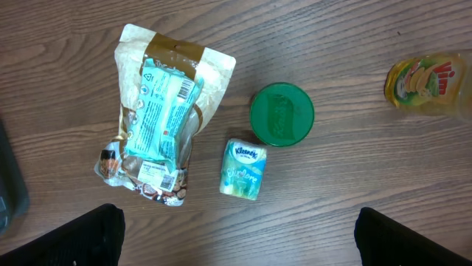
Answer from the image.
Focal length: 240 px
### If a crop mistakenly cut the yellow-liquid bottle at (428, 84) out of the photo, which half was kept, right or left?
left

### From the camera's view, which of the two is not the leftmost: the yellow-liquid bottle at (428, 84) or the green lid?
the yellow-liquid bottle

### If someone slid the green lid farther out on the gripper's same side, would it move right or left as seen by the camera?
right

